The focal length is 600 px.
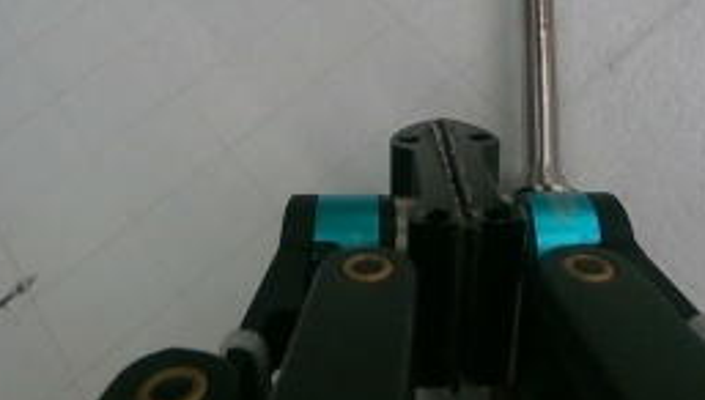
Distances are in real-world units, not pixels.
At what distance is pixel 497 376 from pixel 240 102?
80 mm

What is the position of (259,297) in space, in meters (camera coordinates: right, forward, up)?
(-0.012, 0.076, -0.012)

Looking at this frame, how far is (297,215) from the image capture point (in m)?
0.086

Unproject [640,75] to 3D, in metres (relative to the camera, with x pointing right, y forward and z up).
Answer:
(0.059, 0.117, 0.025)

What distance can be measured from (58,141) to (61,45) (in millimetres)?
27

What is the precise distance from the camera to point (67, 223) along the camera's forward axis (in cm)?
12.7

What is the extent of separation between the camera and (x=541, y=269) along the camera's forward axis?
2.75 inches

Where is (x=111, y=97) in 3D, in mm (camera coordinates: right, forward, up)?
(-55, 137, 24)

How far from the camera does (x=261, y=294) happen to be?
0.077m

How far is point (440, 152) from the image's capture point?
0.297 ft

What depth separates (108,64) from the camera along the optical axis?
0.460 feet

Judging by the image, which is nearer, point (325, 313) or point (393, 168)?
point (325, 313)

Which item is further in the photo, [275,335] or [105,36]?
[105,36]

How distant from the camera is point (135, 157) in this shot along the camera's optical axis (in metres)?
0.130

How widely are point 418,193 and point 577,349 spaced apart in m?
0.033

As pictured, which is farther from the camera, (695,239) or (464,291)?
(695,239)

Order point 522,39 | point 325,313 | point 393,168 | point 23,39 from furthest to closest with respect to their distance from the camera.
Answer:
point 23,39
point 522,39
point 393,168
point 325,313

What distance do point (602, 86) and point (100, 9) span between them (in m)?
0.119

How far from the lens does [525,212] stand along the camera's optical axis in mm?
80

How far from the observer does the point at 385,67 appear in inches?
5.01

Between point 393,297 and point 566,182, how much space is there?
60mm

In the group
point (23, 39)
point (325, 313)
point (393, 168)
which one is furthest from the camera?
point (23, 39)
